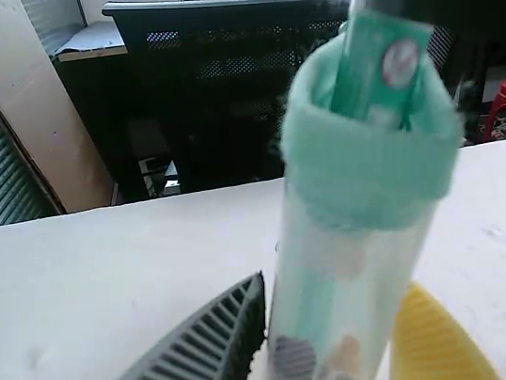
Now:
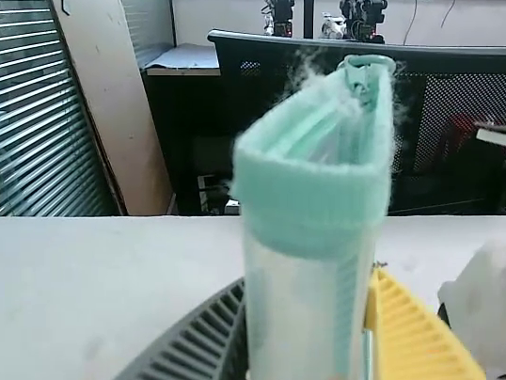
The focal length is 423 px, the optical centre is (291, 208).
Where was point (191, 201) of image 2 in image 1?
[136, 188]
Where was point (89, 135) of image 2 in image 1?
[6, 137]
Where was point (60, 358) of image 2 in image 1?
[4, 375]
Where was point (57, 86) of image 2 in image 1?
out of view
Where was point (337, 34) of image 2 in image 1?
out of view
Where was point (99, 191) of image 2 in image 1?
[31, 194]
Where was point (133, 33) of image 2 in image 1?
[33, 18]
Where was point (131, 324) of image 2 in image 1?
[74, 326]
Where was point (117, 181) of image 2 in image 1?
[47, 180]
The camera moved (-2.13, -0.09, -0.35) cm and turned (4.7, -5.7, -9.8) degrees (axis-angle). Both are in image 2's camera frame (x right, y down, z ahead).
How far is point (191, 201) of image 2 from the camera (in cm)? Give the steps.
Match in image 1: (136, 188)
Lens distortion: small
Without the rotation = (136, 188) rotated by (-4.7, 5.7, 9.8) degrees = (185, 201)
Shift in x = 185 - 191 = -6 px, too small to triangulate
Estimated depth ≈ 151.5 cm
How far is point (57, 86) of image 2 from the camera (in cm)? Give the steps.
Match in image 1: out of view, so can't triangulate
Estimated depth ≈ 81.8 cm
